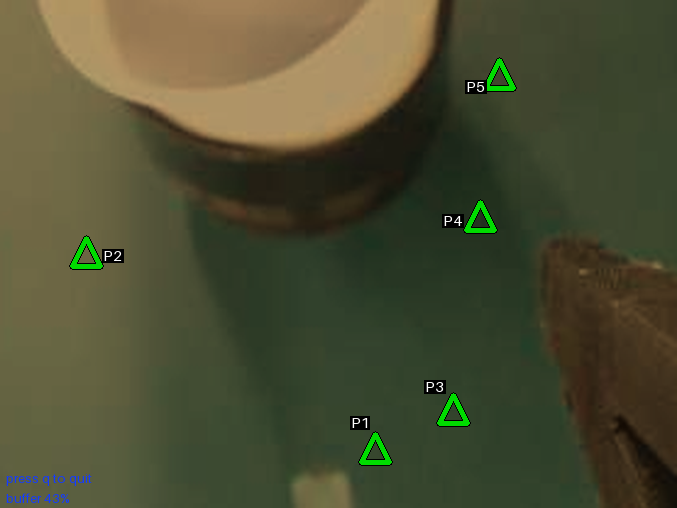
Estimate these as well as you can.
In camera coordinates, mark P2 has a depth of 35.0 cm.
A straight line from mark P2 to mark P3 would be 9.1 cm long.
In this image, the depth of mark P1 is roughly 33.3 cm.
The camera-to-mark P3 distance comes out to 33.5 cm.
